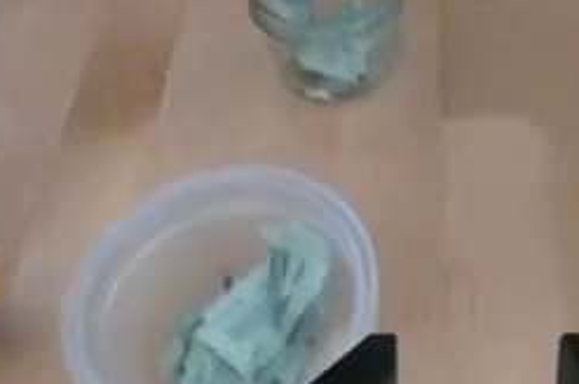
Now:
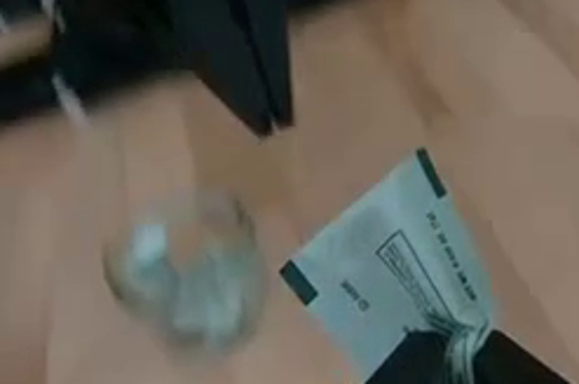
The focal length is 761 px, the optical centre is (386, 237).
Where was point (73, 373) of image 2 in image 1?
[194, 77]
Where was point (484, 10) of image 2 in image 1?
out of view
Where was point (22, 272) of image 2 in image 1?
out of view
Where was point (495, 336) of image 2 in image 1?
on the gripper
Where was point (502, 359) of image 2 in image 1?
on the gripper
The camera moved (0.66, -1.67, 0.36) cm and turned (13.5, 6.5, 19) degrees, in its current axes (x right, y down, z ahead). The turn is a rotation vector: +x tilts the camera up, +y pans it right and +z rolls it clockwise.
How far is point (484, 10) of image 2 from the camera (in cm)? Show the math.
Same point in image 1: out of view, so can't triangulate
Estimated depth ≈ 52.8 cm
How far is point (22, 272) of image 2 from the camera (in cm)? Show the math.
Same point in image 1: out of view, so can't triangulate
Estimated depth ≈ 44.8 cm
